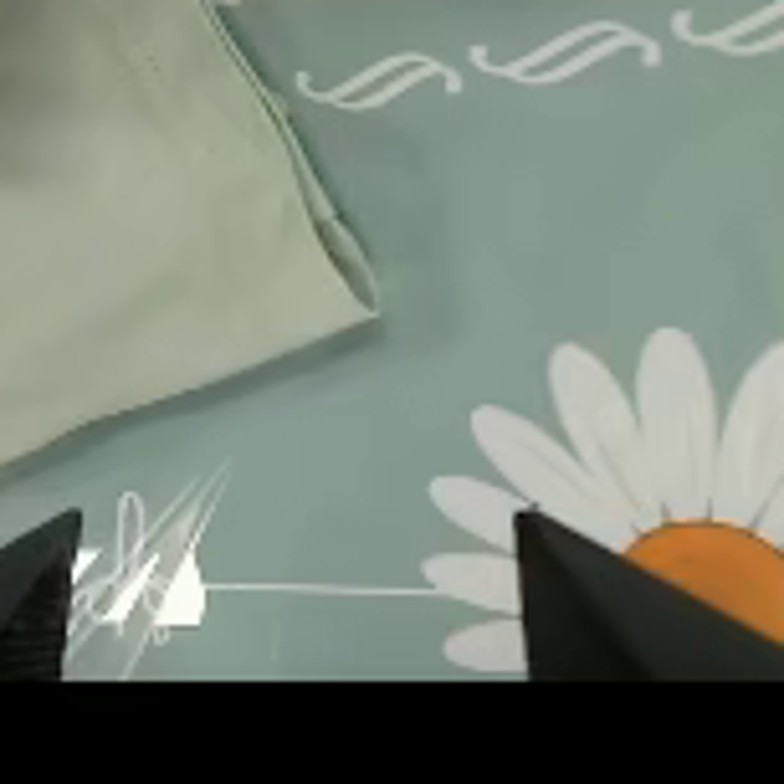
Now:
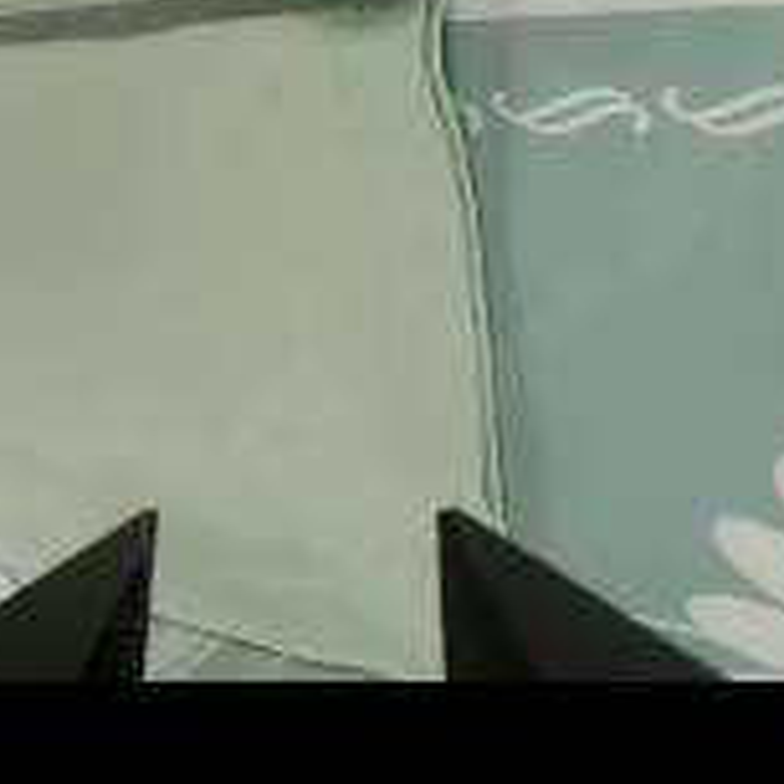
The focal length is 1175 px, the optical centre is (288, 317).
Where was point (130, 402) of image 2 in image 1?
out of view
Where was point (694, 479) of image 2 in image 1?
[405, 445]
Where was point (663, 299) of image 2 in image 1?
[342, 278]
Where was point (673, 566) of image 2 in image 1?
[405, 532]
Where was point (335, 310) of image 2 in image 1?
[43, 339]
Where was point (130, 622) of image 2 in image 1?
on the gripper
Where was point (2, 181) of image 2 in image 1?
out of view
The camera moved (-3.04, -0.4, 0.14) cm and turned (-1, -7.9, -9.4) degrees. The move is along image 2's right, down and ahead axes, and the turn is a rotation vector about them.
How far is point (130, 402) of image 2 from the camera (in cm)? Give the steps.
Match in image 1: out of view, so can't triangulate
Depth by eye ≈ 32.7 cm
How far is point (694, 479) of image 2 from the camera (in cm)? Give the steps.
Match in image 1: (405, 445)
Lens distortion: small
With the camera's turn undone = (405, 445) rotated by (1, 7.9, 9.4) degrees = (549, 458)
Shift in x = 549 - 694 = -145 px
Pixels from centre = 549 - 288 = 261 px
Depth = (focal length × move right - pixels from centre × move ahead) / shift = (1175 × (-3.04) - 261 × 0.14) / (-145) = (-3572 - 36.54) / (-145) = -3608.54 / (-145) = 24.9 cm
